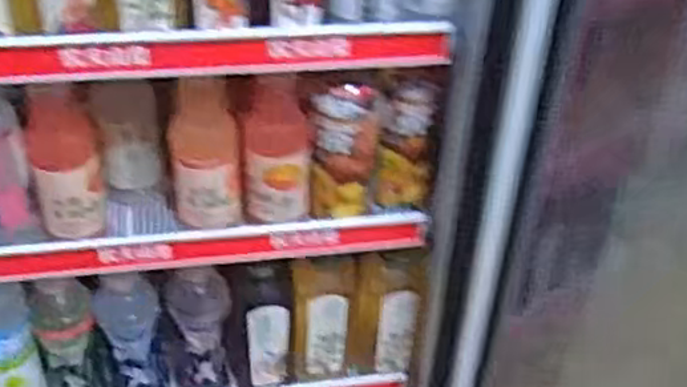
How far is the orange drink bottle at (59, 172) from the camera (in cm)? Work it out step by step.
Edges: (51, 84), (77, 240)
True size ≈ 15.2 cm
Size in pixels = √((77 − 51)² + (240 − 84)²) = 158 px
Focal length ≈ 890 px
Distance = focal length × true size ÷ size in pixels = 890 × 15.2 ÷ 158 = 85.6 cm
